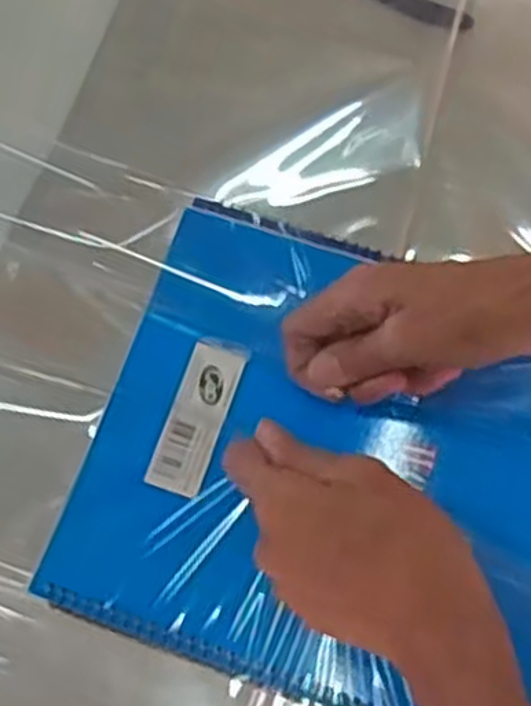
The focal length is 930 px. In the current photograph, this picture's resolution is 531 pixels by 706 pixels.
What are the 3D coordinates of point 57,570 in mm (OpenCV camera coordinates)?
(-95, 98, 446)

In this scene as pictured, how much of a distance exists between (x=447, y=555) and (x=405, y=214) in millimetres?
242

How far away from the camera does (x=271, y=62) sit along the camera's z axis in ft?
1.888

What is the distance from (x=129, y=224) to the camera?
549mm

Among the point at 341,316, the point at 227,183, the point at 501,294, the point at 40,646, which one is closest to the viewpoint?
the point at 501,294

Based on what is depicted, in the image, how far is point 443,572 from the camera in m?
0.353

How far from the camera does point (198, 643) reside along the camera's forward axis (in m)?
0.430

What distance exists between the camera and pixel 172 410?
0.460 meters

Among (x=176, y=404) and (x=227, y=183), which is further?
(x=227, y=183)

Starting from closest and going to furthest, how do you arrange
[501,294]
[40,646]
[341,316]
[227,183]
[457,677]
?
[457,677] < [501,294] < [341,316] < [40,646] < [227,183]

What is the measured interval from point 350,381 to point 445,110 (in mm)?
206

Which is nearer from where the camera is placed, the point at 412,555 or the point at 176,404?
the point at 412,555

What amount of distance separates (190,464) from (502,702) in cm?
18.3

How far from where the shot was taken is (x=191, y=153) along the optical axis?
0.586 metres

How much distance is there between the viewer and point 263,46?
57.8 cm

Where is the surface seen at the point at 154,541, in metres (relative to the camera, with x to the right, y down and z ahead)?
(-0.050, 0.086, 0.445)

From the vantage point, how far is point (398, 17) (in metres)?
0.557

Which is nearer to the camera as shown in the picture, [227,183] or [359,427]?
[359,427]

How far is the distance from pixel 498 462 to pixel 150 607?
177 mm

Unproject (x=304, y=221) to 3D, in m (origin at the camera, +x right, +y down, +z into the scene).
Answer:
(0.023, -0.078, 0.548)

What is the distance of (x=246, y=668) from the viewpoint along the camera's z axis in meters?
0.426

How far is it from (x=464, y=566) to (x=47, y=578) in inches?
7.75

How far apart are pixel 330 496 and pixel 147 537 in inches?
4.28
